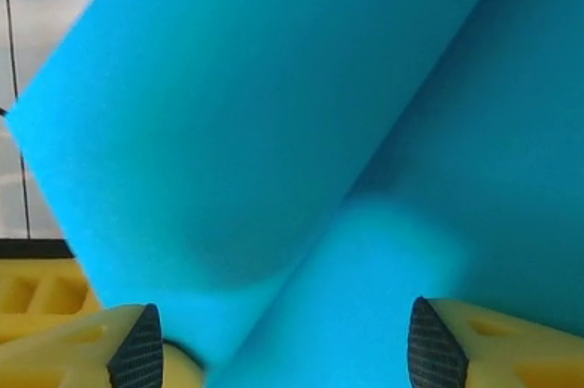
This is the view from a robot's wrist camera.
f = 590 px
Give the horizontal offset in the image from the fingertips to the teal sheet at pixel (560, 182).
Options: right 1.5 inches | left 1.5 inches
right 1.5 inches
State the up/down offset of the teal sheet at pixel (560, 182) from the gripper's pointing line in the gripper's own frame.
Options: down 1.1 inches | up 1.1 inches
up 1.1 inches
